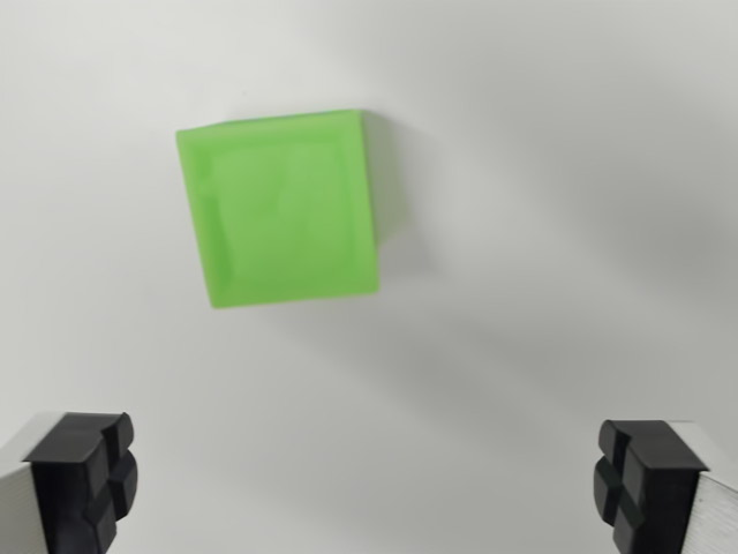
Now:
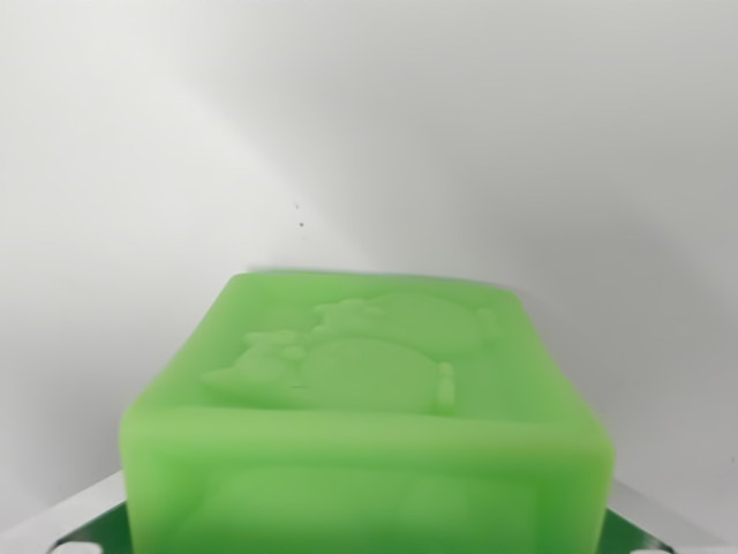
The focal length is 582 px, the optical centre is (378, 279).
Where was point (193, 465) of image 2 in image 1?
[200, 163]
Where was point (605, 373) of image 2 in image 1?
[424, 152]
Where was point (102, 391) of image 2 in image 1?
[158, 210]
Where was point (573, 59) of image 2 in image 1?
out of view
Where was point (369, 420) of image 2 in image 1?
[268, 135]
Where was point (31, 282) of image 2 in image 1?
[112, 152]
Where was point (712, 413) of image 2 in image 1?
[488, 166]
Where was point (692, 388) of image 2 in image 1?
[473, 152]
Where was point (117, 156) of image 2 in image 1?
[146, 74]
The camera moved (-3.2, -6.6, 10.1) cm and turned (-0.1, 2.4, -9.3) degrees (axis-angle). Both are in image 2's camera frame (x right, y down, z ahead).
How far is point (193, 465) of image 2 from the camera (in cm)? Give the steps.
Match in image 1: (200, 163)
Lens distortion: small
With the camera's turn undone = (200, 163) rotated by (0.1, -2.4, 9.3) degrees = (195, 131)
Parallax in y = 131 - 465 = -334 px
Pixels from centre = 131 - 279 = -148 px
Depth = (focal length · move down - pixels from centre · move ahead) / parallax = (582 · (-6.6) - (-148) · 10.1) / (-334) = (-3841.2 - (-1494.8)) / (-334) = -2346.4 / (-334) = 7.0 cm
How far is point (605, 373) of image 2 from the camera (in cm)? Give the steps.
Match in image 1: (424, 152)
Lens distortion: small
With the camera's turn undone = (424, 152) rotated by (0.1, -2.4, 9.3) degrees = (420, 158)
Parallax in y = 158 - 373 = -215 px
Pixels from centre = 158 - 279 = -121 px
Depth = (focal length · move down - pixels from centre · move ahead) / parallax = (582 · (-6.6) - (-121) · 10.1) / (-215) = (-3841.2 - (-1222.1)) / (-215) = -2619.1 / (-215) = 12.2 cm
